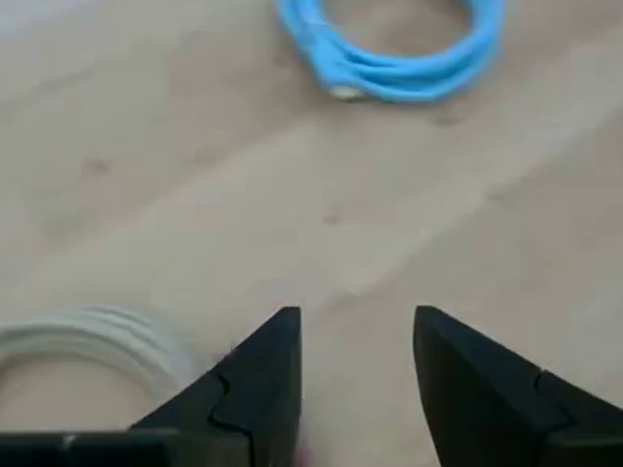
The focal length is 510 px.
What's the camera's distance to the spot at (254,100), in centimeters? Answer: about 27.9 cm
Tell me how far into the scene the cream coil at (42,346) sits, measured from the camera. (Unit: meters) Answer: about 0.213 m
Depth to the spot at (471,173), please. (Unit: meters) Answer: about 0.272 m
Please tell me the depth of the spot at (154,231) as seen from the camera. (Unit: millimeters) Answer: about 241 mm
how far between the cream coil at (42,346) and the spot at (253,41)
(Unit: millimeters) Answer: about 199 mm
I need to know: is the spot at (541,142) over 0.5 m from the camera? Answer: no
